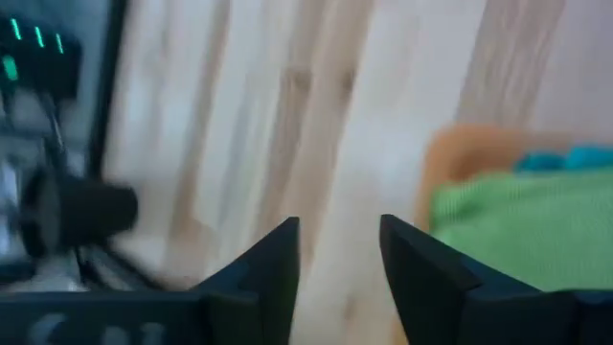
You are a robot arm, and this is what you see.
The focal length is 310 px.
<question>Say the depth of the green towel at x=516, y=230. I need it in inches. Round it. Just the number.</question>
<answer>6</answer>
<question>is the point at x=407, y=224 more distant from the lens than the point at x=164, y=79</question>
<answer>nope</answer>
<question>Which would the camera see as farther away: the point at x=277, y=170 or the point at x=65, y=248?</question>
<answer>point at x=65, y=248</answer>
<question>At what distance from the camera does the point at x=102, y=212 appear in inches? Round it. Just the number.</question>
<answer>16</answer>
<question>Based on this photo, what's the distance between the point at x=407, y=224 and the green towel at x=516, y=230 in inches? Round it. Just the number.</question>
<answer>4</answer>
